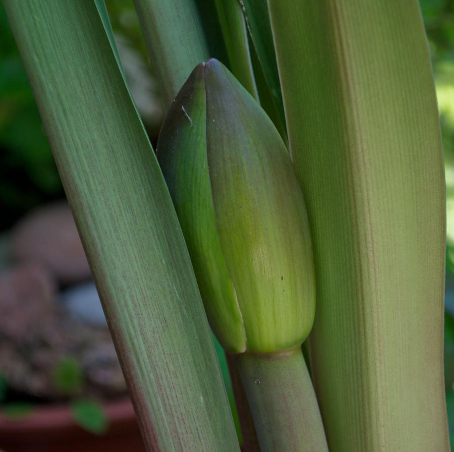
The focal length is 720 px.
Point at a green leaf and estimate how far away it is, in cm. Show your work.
Location: (90, 416)
Edge pixels: (71, 401), (107, 429)
Size in the image = sqrt((107 - 71)**2 + (429 - 401)**2) = 46 px
Real size ~ 2.1 cm
Depth = focal length * real size / size in the image = 720 * 2.1 / 46 = 32.9 cm
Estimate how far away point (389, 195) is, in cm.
16.6
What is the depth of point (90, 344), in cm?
37.3
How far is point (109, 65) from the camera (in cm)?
16.7
